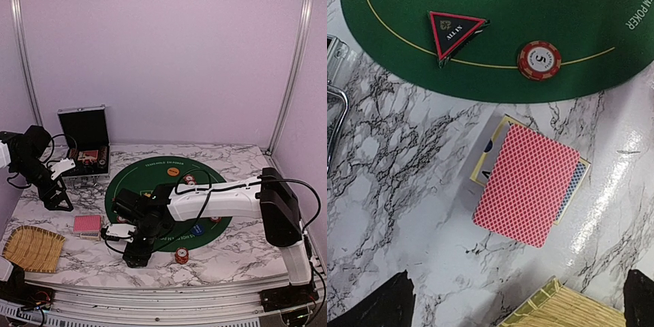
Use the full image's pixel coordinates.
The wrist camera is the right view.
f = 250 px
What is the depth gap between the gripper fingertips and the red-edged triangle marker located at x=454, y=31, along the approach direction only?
About 19.5 centimetres.
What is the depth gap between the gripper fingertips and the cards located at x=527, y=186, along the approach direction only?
About 11.3 centimetres.
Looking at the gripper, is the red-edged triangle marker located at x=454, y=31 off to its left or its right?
Left.
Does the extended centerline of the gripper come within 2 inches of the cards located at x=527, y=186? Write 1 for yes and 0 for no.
1
